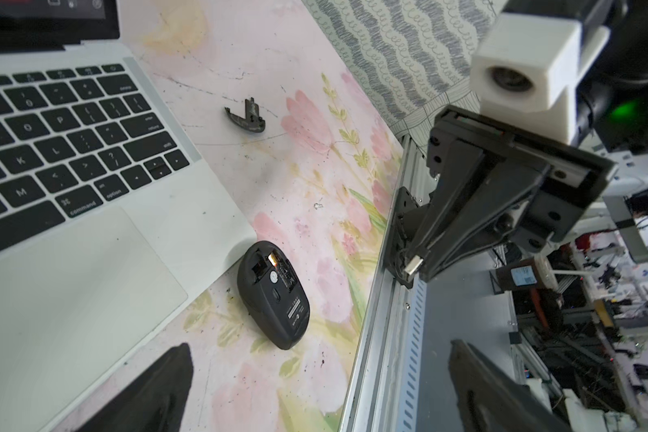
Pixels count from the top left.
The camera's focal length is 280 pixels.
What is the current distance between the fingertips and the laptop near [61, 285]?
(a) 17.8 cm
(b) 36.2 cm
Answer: a
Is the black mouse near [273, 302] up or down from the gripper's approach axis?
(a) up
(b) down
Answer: b
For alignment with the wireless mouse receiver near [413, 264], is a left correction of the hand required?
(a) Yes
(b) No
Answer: b
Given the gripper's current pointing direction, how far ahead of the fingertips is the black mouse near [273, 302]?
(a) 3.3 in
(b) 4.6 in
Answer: b
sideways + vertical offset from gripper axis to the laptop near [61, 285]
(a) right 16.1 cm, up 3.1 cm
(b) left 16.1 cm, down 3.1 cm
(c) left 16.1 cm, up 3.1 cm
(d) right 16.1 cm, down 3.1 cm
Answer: b
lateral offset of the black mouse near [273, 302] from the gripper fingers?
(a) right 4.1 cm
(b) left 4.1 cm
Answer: b
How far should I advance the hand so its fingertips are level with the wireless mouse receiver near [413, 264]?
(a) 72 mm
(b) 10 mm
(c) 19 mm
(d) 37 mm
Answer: a
